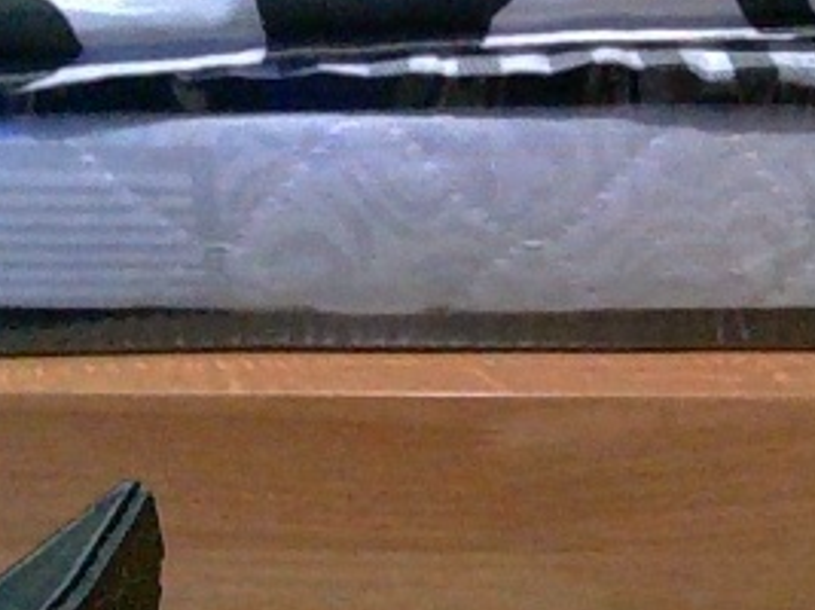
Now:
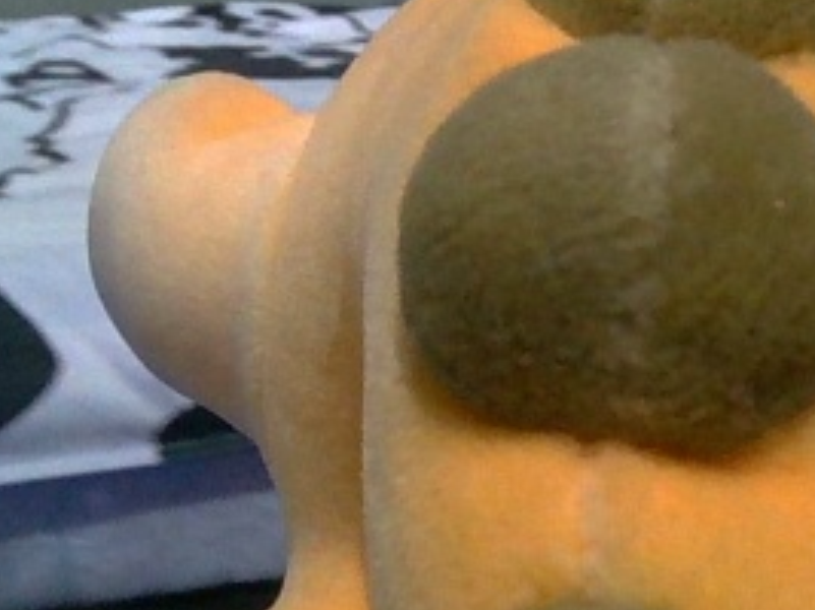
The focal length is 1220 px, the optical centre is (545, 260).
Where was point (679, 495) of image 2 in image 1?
moved
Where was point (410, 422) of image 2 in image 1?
moved
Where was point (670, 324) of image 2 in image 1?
moved
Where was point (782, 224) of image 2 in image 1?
moved
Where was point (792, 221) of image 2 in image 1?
moved
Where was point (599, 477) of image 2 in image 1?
moved
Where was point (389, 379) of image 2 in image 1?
moved
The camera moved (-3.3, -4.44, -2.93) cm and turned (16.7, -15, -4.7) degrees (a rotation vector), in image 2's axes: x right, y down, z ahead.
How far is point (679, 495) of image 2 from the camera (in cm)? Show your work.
Match in image 1: it moved, so can't triangulate
Depth ≈ 6.2 cm
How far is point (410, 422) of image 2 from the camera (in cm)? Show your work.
Match in image 1: it moved, so can't triangulate
Depth ≈ 6.7 cm
